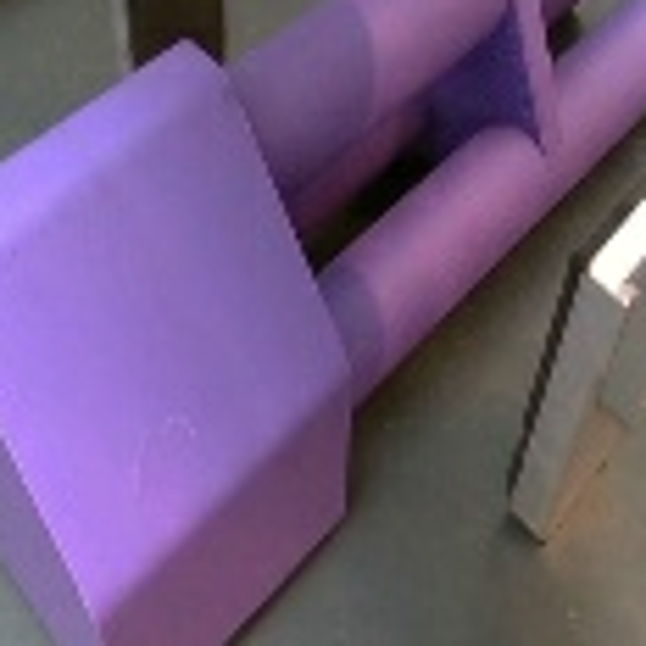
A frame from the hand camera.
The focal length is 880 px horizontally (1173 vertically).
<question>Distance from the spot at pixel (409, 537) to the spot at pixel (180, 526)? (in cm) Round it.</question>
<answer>Approx. 4 centimetres.</answer>
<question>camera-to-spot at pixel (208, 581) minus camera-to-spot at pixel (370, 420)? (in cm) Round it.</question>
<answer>Approx. -3 centimetres.</answer>
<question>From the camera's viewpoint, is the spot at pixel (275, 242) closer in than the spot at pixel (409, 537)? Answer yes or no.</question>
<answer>Yes.</answer>
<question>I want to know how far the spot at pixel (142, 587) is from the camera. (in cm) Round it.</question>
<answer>Approx. 10 centimetres.</answer>
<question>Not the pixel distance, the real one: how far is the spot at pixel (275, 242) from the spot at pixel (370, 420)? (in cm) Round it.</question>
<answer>Approx. 4 centimetres.</answer>
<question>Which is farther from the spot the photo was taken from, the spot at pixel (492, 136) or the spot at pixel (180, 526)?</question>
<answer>The spot at pixel (492, 136).</answer>
